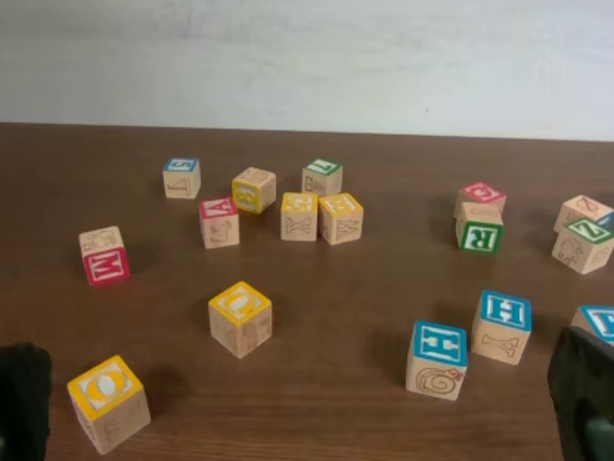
Suppose you stand behind the camera facing the same way. Which shoulder, right or left, is the block at x=105, y=392 closer to? left
Suppose each object is pasted where the other one was. Is the cube at x=437, y=359 now to the right or left of the block at x=105, y=392? left
